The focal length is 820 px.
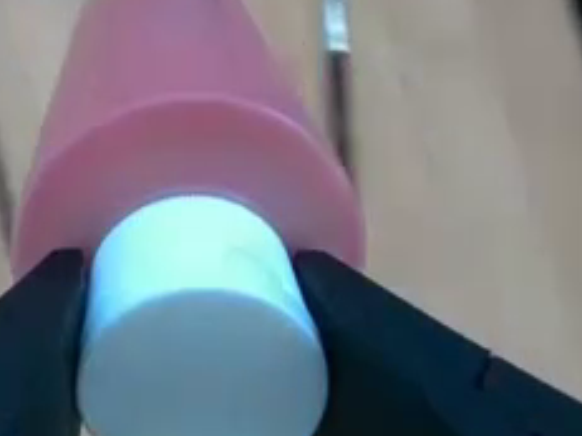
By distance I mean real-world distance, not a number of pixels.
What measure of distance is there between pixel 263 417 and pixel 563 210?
380 mm

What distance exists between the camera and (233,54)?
0.13m

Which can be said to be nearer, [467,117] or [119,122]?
[119,122]

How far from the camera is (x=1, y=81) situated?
0.42 metres

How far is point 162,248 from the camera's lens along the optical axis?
0.09 m

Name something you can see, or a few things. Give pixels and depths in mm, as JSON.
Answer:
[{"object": "pink paint bottle", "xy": [182, 149], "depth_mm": 104}]

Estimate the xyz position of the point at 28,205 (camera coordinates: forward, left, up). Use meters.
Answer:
(0.104, 0.034, 0.001)

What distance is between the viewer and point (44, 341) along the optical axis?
0.246 feet

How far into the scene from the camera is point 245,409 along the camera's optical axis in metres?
0.09

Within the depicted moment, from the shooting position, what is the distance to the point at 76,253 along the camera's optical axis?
101 millimetres

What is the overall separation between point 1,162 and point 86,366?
0.36 m

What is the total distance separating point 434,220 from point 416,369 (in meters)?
0.37

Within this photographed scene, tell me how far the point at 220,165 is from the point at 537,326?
1.195 ft

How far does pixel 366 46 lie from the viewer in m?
0.44

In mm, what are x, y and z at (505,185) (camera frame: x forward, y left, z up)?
(443, -104, 18)

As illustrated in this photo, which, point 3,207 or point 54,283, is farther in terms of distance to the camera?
point 3,207

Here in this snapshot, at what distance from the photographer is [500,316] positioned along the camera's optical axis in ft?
1.44

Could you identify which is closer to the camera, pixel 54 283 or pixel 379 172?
pixel 54 283
